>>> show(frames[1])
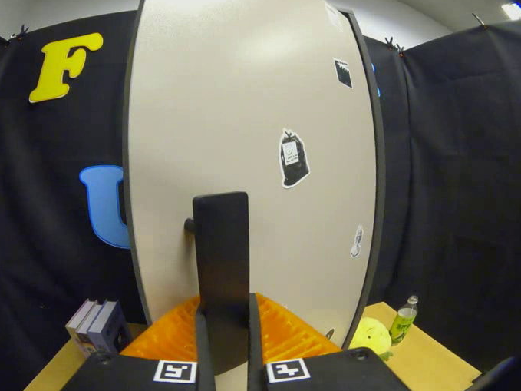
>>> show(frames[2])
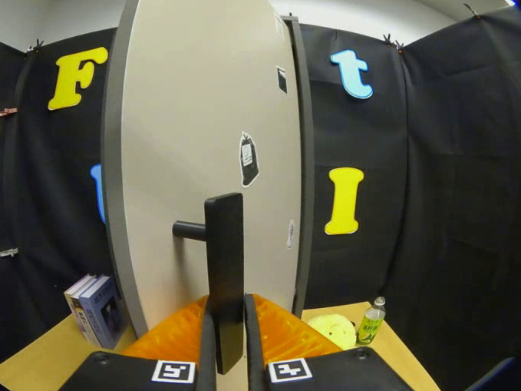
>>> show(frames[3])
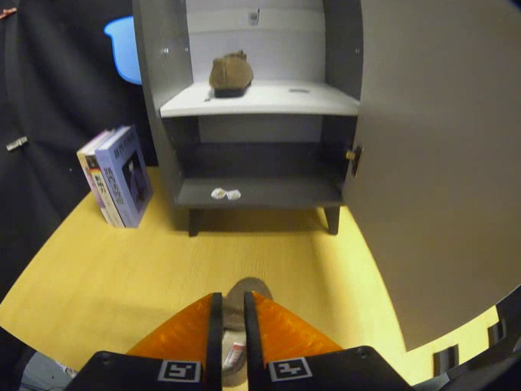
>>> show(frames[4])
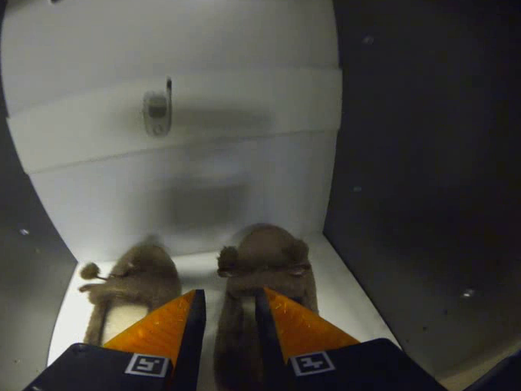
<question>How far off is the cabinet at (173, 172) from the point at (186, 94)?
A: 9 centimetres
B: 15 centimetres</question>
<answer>A: 9 centimetres</answer>
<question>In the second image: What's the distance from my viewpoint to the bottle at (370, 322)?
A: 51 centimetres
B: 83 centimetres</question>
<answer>A: 51 centimetres</answer>
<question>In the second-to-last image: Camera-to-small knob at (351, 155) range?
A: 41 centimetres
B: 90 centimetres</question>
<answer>A: 41 centimetres</answer>
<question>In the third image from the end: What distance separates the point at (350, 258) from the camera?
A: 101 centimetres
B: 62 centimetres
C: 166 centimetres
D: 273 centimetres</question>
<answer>A: 101 centimetres</answer>
